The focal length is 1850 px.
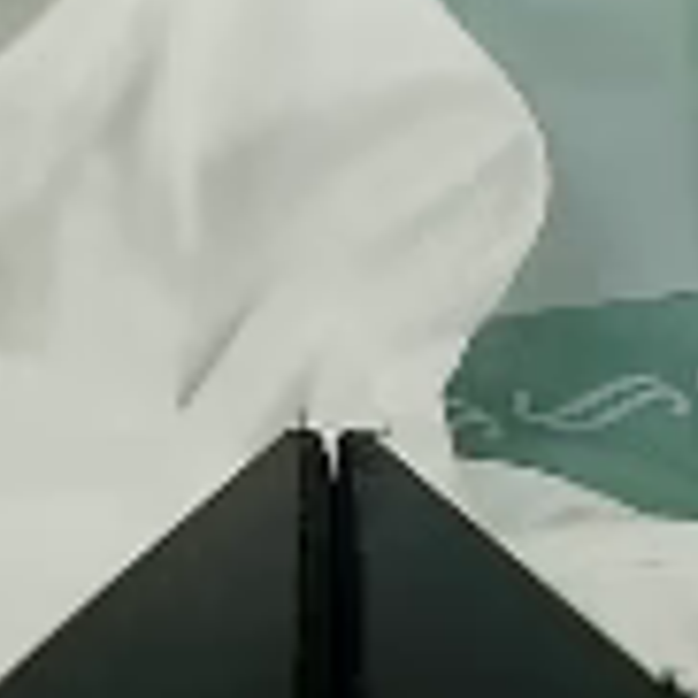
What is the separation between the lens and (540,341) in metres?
0.336

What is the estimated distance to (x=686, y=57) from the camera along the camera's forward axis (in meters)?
0.331

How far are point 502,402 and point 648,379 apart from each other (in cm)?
2.8

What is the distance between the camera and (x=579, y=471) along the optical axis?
341 mm

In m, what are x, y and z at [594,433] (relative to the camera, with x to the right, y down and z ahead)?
(0.045, 0.015, 0.340)

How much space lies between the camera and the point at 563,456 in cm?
34.0

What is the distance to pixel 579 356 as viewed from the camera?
13.28 inches

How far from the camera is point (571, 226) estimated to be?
33.4cm

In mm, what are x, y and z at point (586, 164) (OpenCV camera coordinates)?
(43, -33, 332)

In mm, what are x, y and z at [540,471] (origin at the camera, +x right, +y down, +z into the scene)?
(34, 22, 329)

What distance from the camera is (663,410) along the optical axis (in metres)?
0.342

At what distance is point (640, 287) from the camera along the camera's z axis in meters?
0.337

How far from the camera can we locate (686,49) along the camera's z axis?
13.02 inches
